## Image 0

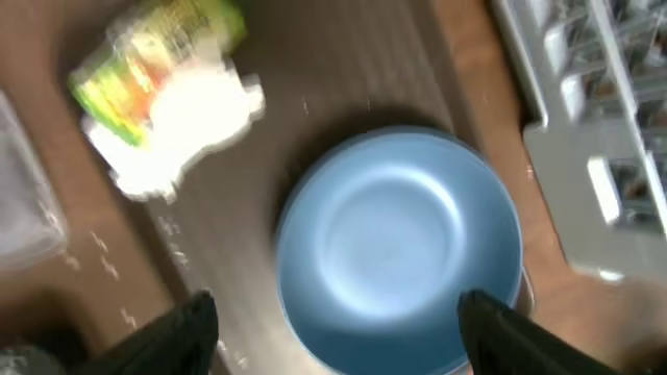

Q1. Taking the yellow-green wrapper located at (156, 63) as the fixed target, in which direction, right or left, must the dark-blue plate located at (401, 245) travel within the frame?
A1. left

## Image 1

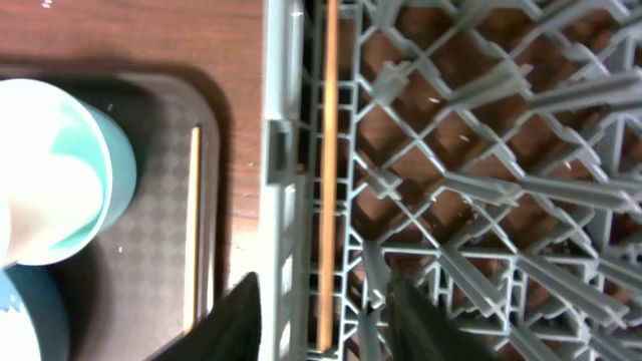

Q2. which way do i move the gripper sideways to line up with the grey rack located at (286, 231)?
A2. left

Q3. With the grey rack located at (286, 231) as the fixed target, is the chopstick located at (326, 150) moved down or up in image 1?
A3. down

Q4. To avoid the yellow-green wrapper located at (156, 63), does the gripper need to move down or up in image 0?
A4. down

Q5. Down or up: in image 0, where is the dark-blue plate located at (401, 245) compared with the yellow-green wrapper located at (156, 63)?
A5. down

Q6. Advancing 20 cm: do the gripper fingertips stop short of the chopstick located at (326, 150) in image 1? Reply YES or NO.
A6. NO

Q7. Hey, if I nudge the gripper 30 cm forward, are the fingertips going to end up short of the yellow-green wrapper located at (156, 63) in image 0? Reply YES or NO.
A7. NO

